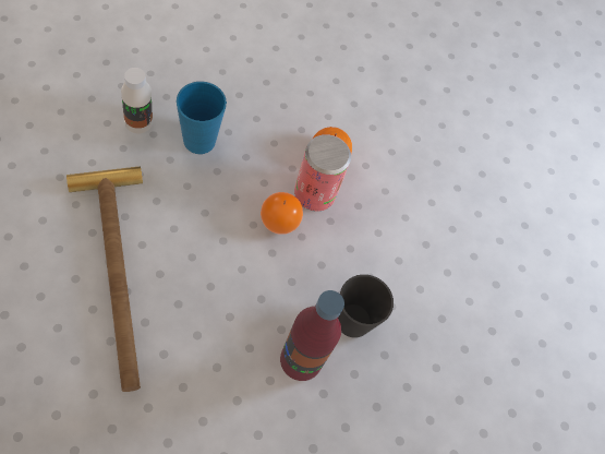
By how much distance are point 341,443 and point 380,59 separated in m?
0.661

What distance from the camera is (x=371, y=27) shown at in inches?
53.11

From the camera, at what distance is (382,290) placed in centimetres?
104.8

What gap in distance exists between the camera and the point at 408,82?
4.287 feet

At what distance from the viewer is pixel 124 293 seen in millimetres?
1041

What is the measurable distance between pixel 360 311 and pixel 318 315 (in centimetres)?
24.3

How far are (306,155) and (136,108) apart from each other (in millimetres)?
271

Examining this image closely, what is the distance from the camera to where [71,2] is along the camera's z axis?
127.8 cm

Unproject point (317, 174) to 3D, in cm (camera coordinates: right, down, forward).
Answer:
(2.2, -7.5, 106.9)

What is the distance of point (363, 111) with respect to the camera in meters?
1.266

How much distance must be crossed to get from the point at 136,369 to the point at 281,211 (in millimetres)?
302

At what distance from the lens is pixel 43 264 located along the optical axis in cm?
106.5

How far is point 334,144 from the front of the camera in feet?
3.550

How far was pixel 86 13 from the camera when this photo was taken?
1.272 metres

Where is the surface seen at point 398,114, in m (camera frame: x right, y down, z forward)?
(0.161, -0.189, 1.274)

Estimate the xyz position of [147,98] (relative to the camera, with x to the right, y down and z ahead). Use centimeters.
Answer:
(-23.1, -19.2, 111.7)

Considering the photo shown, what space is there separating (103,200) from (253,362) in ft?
1.064

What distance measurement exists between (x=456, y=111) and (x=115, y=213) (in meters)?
0.597
